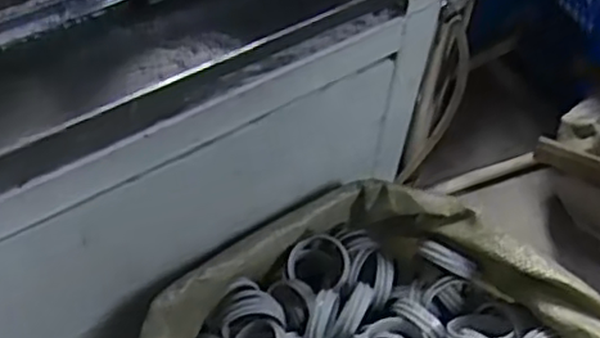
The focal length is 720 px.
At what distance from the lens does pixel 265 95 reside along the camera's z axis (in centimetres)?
53.6

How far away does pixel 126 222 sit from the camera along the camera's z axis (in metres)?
0.532

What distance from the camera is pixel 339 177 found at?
69.9 cm

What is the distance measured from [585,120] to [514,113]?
188 mm

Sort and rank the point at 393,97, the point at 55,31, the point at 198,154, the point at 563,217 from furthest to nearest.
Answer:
the point at 563,217, the point at 393,97, the point at 198,154, the point at 55,31

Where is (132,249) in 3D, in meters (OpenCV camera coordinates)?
(-0.128, 0.062, 0.551)

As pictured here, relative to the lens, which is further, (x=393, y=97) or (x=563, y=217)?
(x=563, y=217)

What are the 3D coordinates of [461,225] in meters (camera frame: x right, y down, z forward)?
(0.143, 0.050, 0.644)

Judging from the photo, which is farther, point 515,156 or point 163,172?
point 515,156

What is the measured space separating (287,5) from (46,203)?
21.7cm

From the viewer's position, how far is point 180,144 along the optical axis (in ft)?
1.712

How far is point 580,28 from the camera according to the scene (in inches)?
45.87

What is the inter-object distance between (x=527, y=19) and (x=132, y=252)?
2.857 ft

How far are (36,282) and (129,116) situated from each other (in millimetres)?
153

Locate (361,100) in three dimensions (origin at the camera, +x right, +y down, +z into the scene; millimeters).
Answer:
(53, -59, 624)

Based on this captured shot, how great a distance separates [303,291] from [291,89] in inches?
8.65

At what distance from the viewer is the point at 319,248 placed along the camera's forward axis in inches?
28.70

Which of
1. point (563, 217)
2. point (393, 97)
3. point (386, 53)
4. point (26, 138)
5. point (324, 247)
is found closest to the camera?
point (26, 138)

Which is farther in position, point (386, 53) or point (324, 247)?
point (324, 247)

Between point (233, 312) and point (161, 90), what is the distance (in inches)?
11.37

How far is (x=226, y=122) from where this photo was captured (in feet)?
1.748

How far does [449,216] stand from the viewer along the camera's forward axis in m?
0.649

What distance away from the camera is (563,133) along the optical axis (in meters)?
1.051
